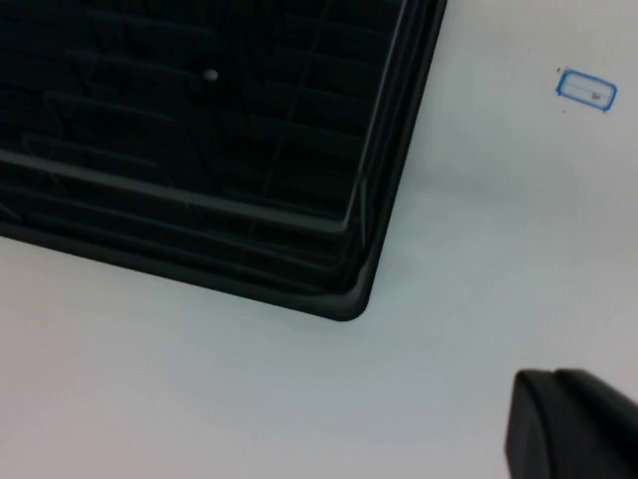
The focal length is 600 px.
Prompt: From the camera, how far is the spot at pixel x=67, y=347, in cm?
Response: Approximately 36.7 centimetres

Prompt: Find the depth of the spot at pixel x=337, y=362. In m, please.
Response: Approximately 0.361 metres

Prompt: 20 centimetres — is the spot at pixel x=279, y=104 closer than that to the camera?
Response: No

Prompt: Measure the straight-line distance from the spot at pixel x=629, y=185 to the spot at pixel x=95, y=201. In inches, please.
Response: Approximately 13.4 inches

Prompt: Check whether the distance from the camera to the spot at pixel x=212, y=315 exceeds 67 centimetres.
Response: No

